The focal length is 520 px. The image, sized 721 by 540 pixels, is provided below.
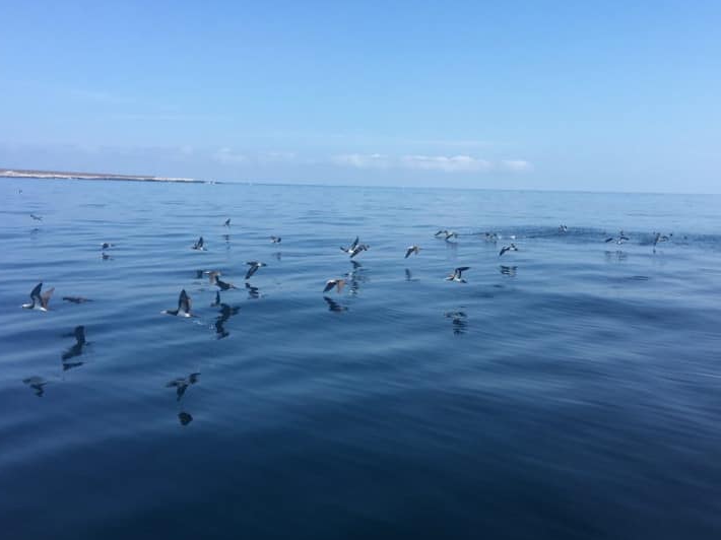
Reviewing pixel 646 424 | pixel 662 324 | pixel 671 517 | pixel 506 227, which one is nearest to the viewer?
pixel 671 517

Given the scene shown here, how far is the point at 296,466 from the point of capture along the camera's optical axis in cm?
989

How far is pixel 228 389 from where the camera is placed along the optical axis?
44.6 ft

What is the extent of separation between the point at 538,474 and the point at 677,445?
11.4 ft

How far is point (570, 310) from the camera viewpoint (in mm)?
22303

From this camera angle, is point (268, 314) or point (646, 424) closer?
point (646, 424)

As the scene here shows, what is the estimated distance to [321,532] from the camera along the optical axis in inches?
317

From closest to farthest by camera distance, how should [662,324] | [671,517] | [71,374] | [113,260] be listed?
[671,517]
[71,374]
[662,324]
[113,260]

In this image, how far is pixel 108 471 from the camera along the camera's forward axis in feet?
32.1

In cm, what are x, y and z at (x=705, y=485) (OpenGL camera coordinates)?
(619, -388, -919)

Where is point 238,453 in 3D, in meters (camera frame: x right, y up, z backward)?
(-2.39, -3.59, -10.39)

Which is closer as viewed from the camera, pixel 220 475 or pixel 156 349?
pixel 220 475

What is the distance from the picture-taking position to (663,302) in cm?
2361

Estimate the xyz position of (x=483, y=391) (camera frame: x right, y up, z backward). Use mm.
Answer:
(3193, -3135, -13416)

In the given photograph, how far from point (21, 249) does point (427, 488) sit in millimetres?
38426

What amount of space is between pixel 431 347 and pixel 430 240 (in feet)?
108

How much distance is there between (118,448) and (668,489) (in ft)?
34.0

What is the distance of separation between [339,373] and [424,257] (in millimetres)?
23874

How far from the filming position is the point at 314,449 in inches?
414

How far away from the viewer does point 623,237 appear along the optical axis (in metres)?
50.2

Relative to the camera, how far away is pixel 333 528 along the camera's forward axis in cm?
814

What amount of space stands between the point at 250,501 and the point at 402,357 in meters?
8.02
